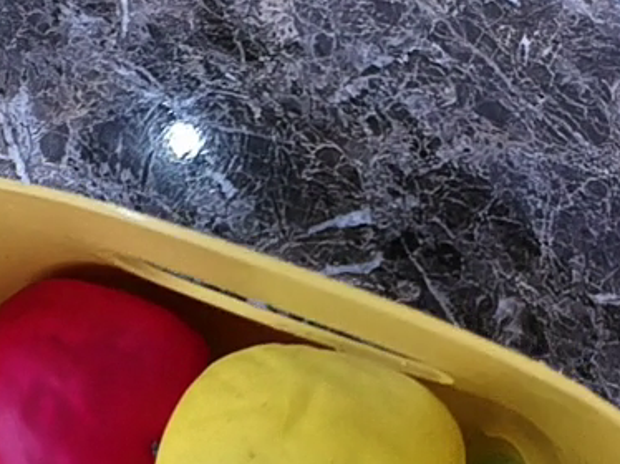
Work out whether point [413, 325] or point [237, 62] is the more distant one.
Point [237, 62]
need distance point [29, 290] to point [448, 7]
I need it in centimeters. A rough figure will do.
18 centimeters
Now determine: point [5, 103] or point [29, 290], which is farther from the camera?
Point [5, 103]
Could you estimate how far point [277, 372] is from the camera in centimeters? A rough figure will do.
11 centimeters
In this picture, how far from the camera is point [448, 7] in centimeters? A rough figure will do.
21 centimeters
distance from camera to point [348, 98] in centimeters? A rough figure will do.
21 centimeters
